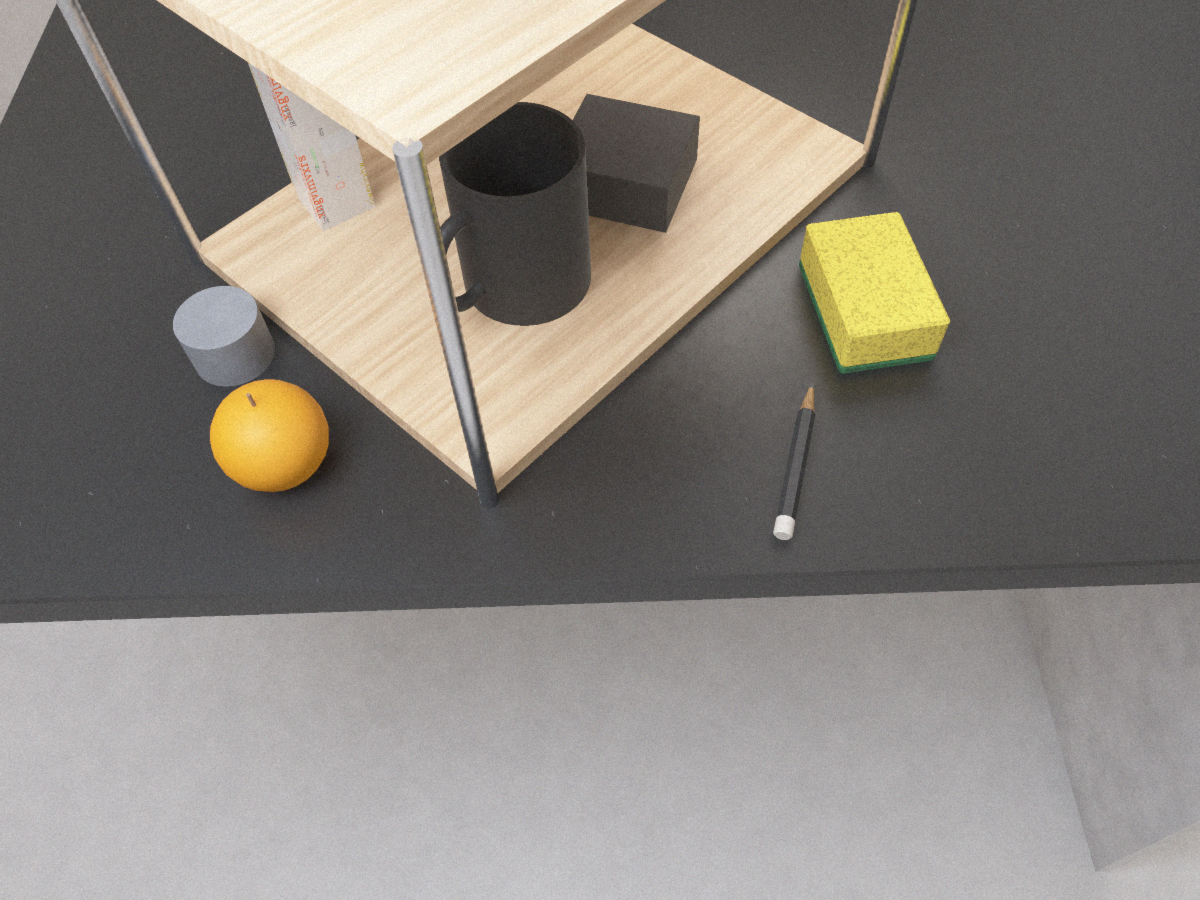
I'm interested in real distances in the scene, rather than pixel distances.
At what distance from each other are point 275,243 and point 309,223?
28 mm

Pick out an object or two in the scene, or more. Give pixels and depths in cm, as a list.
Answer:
- box (636, 160): 67.4 cm
- cylinder (224, 335): 61.8 cm

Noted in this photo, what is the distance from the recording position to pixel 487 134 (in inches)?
24.27

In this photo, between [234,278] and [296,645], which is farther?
[296,645]

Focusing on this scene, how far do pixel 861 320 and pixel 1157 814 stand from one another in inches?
34.39

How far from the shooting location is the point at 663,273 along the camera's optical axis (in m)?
0.671

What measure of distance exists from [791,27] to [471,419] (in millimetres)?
524

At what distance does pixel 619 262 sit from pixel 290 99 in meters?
0.232

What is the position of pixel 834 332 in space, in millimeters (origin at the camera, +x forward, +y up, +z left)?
(634, 75, -149)

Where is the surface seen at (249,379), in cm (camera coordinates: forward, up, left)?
(64.5, 4.6, 22.7)

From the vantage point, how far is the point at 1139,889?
1.286 meters

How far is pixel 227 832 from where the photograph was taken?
135.3 centimetres

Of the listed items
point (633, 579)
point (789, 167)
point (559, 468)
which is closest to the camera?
point (633, 579)

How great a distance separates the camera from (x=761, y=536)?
57.5cm

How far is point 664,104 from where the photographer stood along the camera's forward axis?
76.8 centimetres

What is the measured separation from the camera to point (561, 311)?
0.648 m

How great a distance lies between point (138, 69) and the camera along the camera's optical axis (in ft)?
2.721
